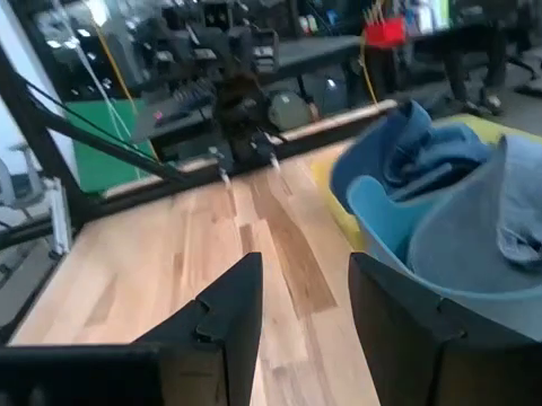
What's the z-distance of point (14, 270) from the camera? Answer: 2.90 m
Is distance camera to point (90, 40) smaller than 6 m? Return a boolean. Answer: True
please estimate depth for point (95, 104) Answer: 3.36 m
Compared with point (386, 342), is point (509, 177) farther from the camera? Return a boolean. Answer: True
